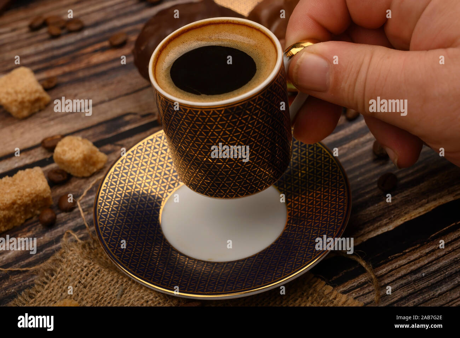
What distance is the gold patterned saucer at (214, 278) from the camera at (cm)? 27.6
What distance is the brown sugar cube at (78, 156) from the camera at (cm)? 33.5
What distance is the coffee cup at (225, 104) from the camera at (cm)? 25.0
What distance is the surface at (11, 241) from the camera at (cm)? 32.2
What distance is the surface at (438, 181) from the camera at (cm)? 32.2
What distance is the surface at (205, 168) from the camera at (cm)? 27.2
